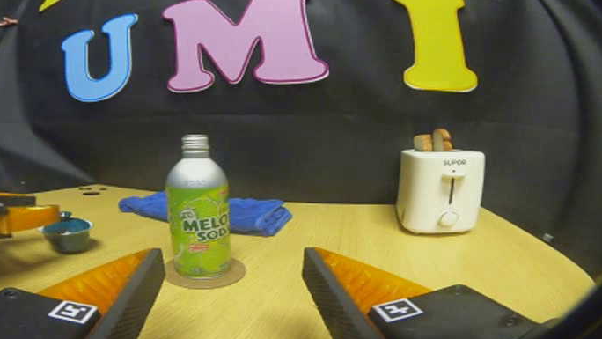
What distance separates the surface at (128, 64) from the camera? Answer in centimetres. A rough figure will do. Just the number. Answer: 57
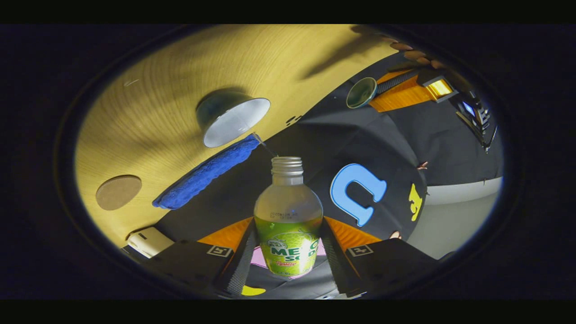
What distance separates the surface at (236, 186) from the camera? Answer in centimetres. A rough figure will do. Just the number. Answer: 46
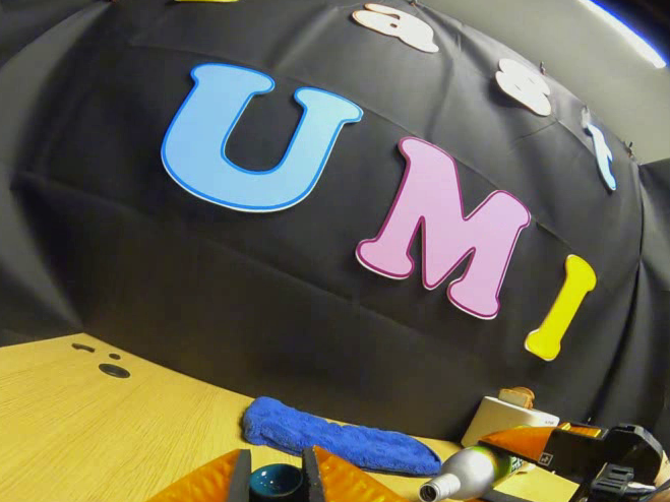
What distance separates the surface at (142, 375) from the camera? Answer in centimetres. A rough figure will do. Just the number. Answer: 44
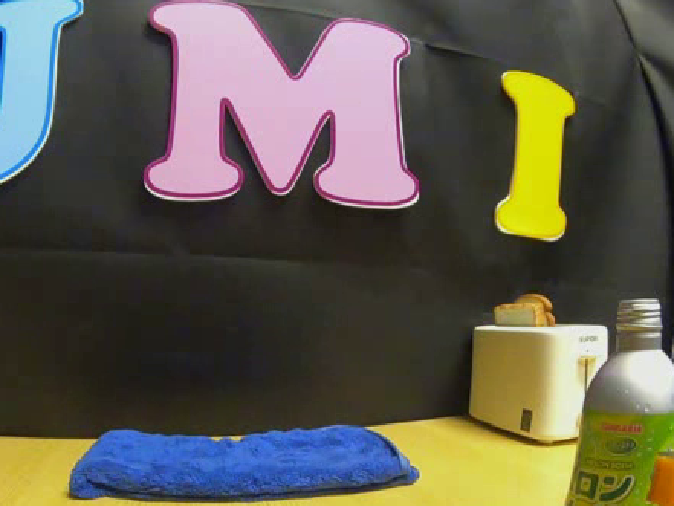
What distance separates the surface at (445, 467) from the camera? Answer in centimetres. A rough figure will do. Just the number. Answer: 49
